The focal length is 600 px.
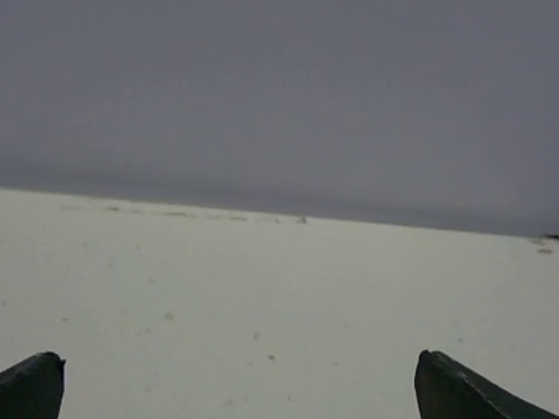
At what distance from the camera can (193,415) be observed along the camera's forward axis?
1.684 feet

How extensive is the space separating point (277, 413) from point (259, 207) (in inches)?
11.46

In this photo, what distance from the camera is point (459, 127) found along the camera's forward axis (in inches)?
29.13

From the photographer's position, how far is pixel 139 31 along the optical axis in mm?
564

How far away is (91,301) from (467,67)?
471mm

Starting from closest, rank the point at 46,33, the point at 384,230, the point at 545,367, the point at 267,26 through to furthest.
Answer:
the point at 46,33, the point at 267,26, the point at 545,367, the point at 384,230

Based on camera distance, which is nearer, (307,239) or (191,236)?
(191,236)

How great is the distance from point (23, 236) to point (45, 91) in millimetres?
142

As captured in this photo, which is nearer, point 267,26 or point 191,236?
point 267,26

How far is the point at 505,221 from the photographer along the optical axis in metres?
0.900

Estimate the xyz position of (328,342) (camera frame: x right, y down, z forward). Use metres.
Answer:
(0.052, 0.141, 0.627)

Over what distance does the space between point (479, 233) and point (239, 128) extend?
41.1 cm

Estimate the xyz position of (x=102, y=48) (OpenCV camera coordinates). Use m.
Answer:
(-0.164, -0.148, 0.569)

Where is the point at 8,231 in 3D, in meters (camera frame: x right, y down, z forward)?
(-0.268, 0.022, 0.592)

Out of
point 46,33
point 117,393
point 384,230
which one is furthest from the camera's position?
point 384,230

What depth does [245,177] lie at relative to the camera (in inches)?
28.46

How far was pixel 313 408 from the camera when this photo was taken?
22.03 inches

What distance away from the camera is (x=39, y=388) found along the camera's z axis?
0.129 meters

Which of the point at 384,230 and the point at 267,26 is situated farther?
the point at 384,230

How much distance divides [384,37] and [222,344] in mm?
350

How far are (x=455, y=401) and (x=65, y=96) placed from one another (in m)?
0.554

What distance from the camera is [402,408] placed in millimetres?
595

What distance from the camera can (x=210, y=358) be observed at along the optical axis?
1.845 feet
